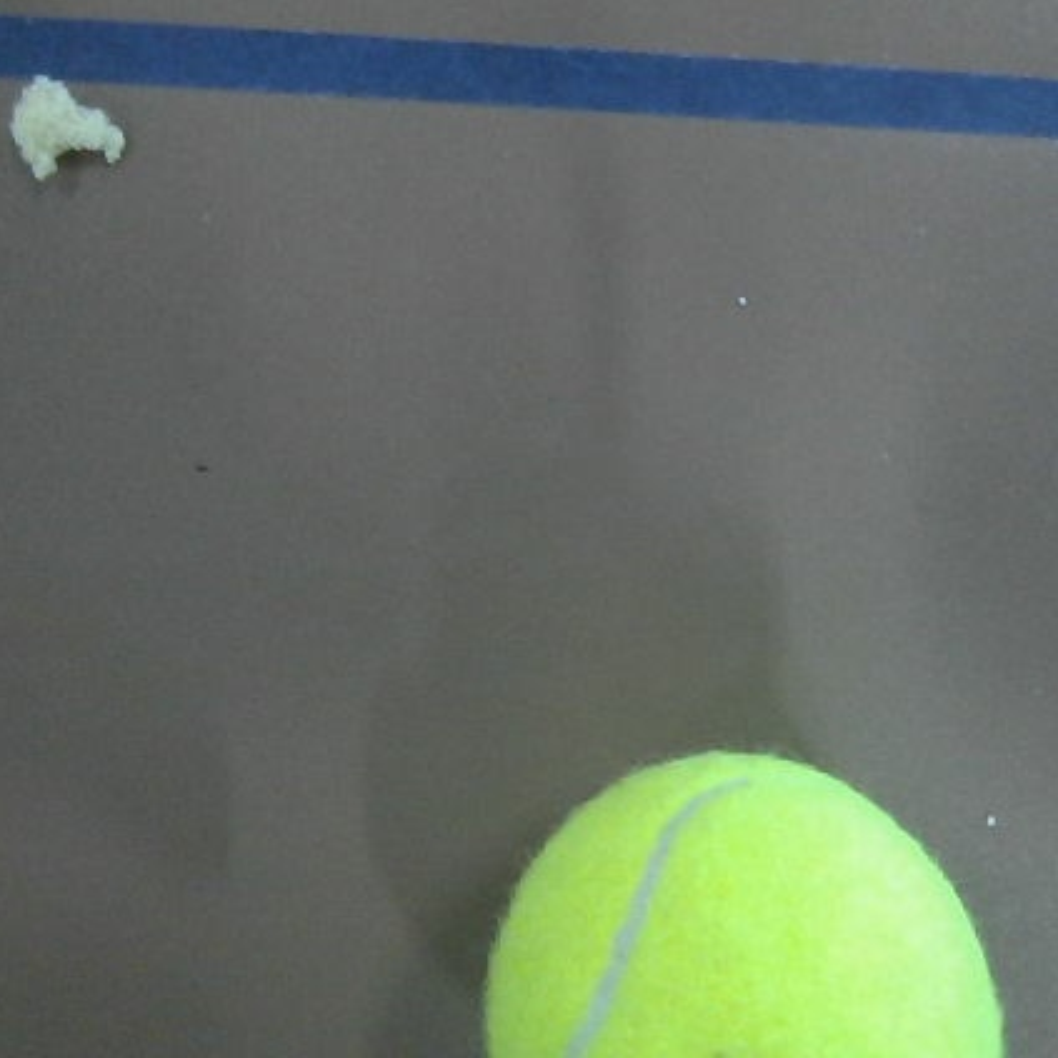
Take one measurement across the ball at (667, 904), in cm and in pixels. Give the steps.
Physical size ≈ 5.9 cm
Edges: (508, 904), (964, 904)
Size in the image = 964 - 508 = 456 px
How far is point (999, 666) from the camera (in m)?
0.192
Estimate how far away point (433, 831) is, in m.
0.185
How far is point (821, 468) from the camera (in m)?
0.189
